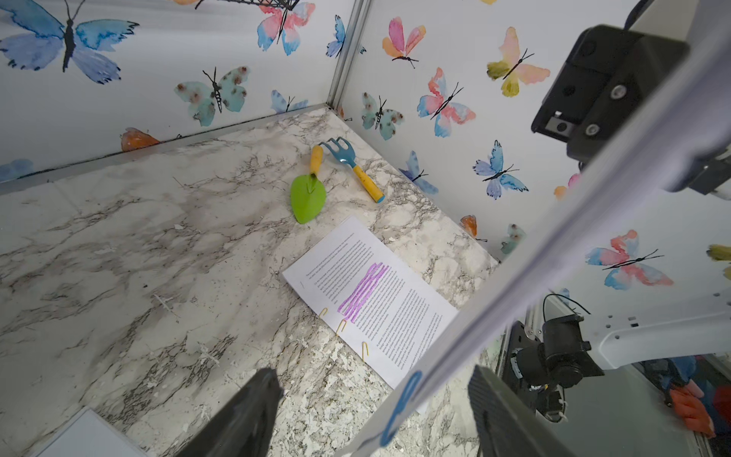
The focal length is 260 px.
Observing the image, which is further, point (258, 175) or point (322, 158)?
point (322, 158)

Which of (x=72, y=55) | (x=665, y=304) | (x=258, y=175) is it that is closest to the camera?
(x=72, y=55)

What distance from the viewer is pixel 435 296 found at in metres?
0.532

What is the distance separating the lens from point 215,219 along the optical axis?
424 mm

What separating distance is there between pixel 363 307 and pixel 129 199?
395 millimetres

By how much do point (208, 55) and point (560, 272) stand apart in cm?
59.9

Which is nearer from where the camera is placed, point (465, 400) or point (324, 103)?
point (465, 400)

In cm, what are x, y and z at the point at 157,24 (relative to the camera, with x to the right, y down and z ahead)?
(-30.9, -28.6, 37.5)

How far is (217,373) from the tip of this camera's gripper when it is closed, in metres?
0.308

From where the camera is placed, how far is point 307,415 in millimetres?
329

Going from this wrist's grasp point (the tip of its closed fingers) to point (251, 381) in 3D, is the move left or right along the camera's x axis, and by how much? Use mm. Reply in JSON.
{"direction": "left", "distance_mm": 38}

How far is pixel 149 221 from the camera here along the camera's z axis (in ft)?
1.242

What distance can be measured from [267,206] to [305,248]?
4.21 inches

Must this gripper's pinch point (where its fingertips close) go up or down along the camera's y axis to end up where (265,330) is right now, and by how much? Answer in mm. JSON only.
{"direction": "down", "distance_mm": 79}

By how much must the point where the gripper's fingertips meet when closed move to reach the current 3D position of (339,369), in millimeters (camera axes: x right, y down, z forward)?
(-44, 136, 281)

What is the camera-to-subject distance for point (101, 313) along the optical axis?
0.299 meters

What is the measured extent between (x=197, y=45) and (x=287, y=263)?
14.85 inches

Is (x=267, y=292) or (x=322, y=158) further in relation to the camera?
(x=322, y=158)

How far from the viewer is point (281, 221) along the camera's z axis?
1.565 ft

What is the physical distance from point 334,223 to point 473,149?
42.3 centimetres

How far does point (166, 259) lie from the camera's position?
1.179 feet

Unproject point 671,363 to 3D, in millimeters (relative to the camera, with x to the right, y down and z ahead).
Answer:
(818, 328, 688)

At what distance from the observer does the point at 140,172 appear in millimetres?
414

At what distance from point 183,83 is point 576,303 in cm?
103.4

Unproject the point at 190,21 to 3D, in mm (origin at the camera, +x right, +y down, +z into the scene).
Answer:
(-282, -313, 403)

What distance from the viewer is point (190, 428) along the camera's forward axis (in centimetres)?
27.8

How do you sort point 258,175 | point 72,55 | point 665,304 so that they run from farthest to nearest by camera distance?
point 665,304 → point 258,175 → point 72,55
